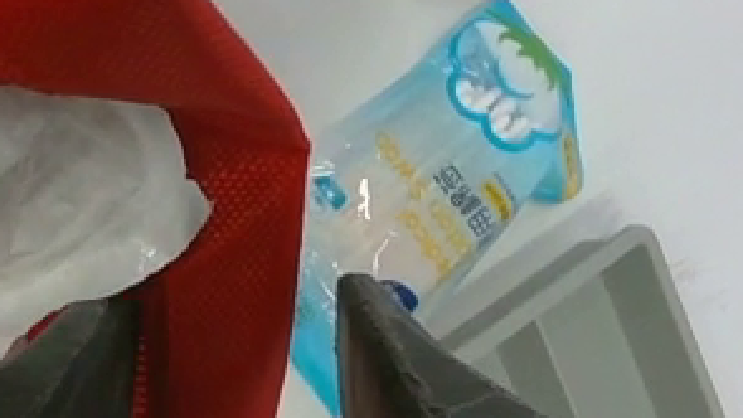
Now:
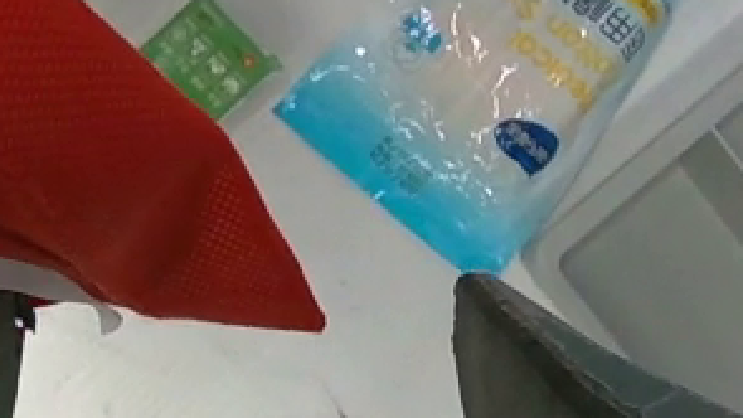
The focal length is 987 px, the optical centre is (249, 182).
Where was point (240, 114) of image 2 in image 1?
hidden
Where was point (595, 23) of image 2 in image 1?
[465, 216]
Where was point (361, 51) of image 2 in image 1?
hidden
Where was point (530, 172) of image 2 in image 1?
hidden
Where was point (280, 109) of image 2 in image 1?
hidden
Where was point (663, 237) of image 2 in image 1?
hidden
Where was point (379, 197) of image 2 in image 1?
hidden
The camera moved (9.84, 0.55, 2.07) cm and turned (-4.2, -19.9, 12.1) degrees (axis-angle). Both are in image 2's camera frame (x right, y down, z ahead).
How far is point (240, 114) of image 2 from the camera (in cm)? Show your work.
In image 1: hidden, so can't triangulate
Depth by eye: about 32.5 cm
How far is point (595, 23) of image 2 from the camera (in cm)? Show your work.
In image 1: (465, 216)
Lens distortion: small
Corrected for the turn = (465, 216) rotated by (4.2, 19.9, -12.1) degrees = (864, 49)
Parallax in x = 864 - 595 = 269 px
Pixels from centre = 864 - 249 = 615 px
Depth = (focal length * move right - pixels from centre * move ahead) / parallax = (987 * 9.84 - 615 * 2.07) / 269 = (9712.08 - 1273.05) / 269 = 8439.03 / 269 = 31.4 cm
